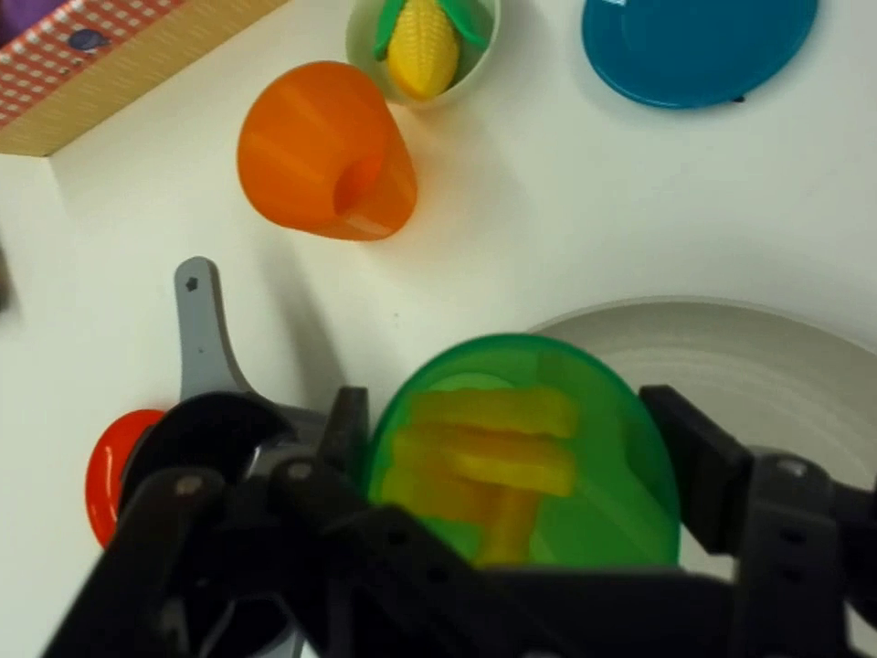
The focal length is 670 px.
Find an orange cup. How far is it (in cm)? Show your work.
Location: (325, 165)
Edges: (285, 73), (354, 239)
Apparent size = sqrt((354 - 285)^2 + (239 - 73)^2) = 180 px
True size: about 8.3 cm
Distance from the camera = focal length * true size / apparent size = 670 * 8.3 / 180 = 30.9 cm
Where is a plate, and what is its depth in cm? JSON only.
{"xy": [682, 53], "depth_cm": 31.4}
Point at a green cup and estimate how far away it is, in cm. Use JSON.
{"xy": [629, 472], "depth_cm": 15.9}
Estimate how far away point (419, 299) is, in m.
0.353
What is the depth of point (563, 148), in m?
0.334
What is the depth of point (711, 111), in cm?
31.0
